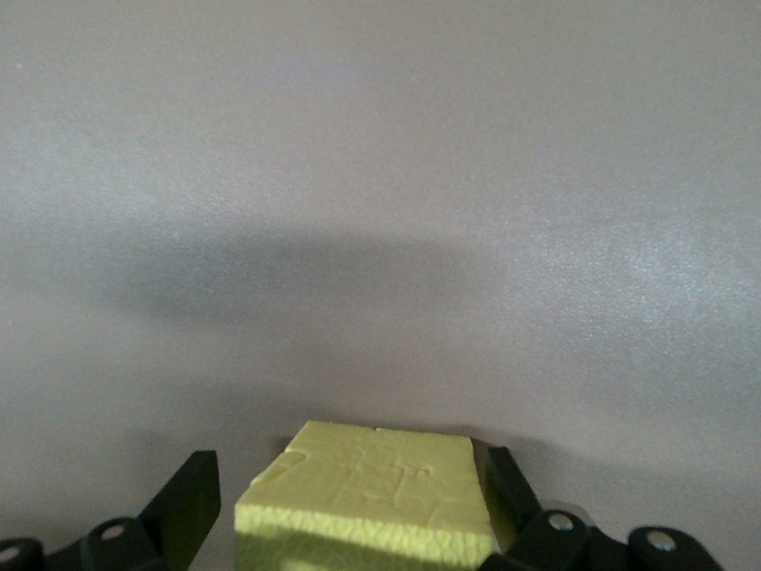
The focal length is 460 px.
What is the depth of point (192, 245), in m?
0.17
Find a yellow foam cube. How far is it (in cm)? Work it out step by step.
Position in the image: (358, 499)
Opposite edges: (243, 496), (482, 496)
Size in pixels = 482 - 243 = 239 px
Physical size ≈ 6.1 cm
Distance = focal length * physical size / size in pixels = 460 * 6.1 / 239 = 11.7 cm
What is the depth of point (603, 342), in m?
0.16
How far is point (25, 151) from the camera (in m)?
0.18
